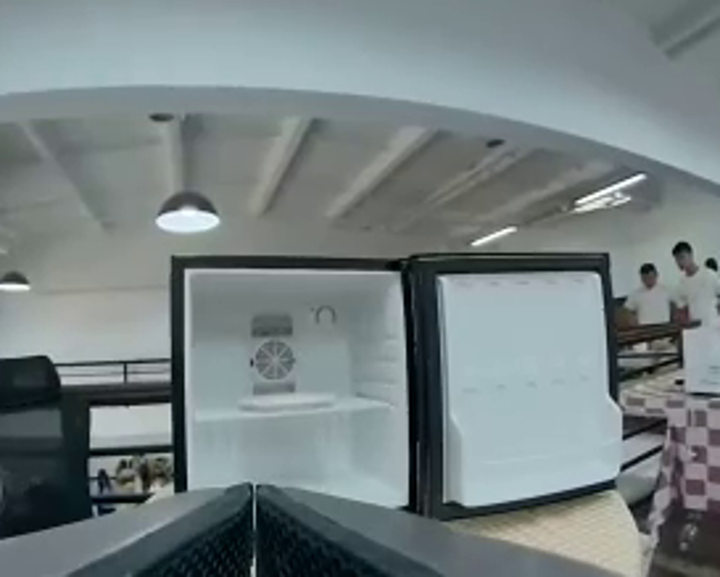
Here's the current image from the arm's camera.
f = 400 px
Input: Can you tell if the point at <230, 80> is closer to the camera than the point at <254, 262>?
Output: no
Input: closer to camera: the plate @ <278, 404> or the point at <127, 148>? Tell me briefly.
Output: That's the plate @ <278, 404>.
Input: Distance from camera: which is greater, the point at <578, 338> or the point at <581, 241>? Tell me briefly.
Output: The point at <581, 241> sits farther back.
Input: Tell me which of the point at <312, 343> and the fridge door @ <526, 380> sits nearer to the lens. Tell me briefly.
Output: The fridge door @ <526, 380>, by the look of it.
Input: Tell me the distance from the camera to the point at <547, 357>. Tell me briefly.
Output: It's 72.0 centimetres away.
Input: Could you work out the distance between the plate @ <278, 404> and the fridge door @ <526, 380>? Tell me briefly.
Output: Estimated: 43.8 centimetres.
